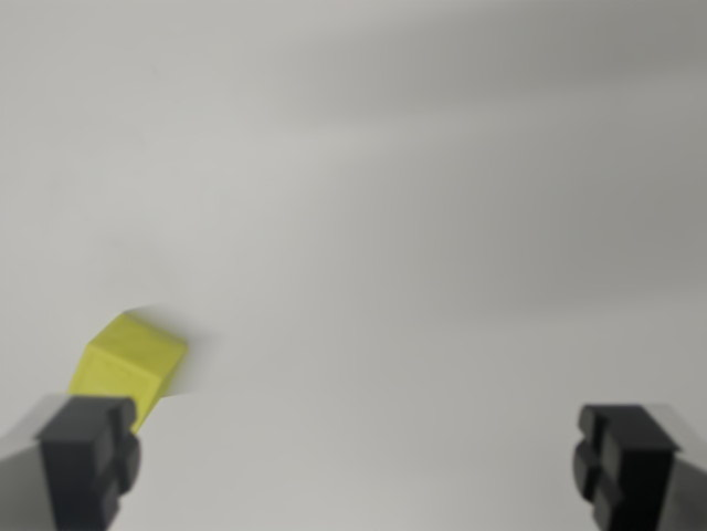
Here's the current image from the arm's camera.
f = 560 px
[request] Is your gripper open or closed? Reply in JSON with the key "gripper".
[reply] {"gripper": "open"}
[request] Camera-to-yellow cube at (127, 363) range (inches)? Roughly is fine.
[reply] ~15 in
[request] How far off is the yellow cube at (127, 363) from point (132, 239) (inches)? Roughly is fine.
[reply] ~4 in
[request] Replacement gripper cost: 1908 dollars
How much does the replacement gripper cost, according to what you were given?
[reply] 1908 dollars
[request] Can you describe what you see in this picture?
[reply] A yellow block sits on a plain light-grey surface at the left, partly hidden behind one of my two dark gripper fingers, with soft shadows across the surface.
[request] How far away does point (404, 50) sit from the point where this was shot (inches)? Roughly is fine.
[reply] ~14 in
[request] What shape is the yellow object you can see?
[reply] It is a block shaped like a cube or box.
